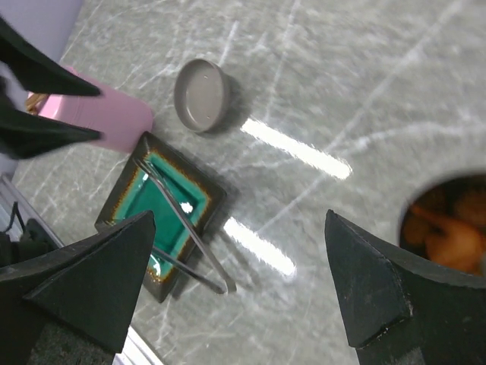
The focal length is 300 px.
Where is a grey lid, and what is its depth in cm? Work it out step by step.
Pixel: (201, 90)
Edge pixels: (201, 59), (201, 131)
Size in the image = 131 - 59 = 72 px
Actual size ≈ 11.0 cm
Depth = focal length · actual size / size in the image = 300 · 11.0 / 72 = 45.8 cm
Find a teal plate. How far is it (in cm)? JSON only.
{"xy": [134, 194], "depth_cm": 53.1}
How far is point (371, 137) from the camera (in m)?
0.370
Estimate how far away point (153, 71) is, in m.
0.565
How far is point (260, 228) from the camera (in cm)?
42.4
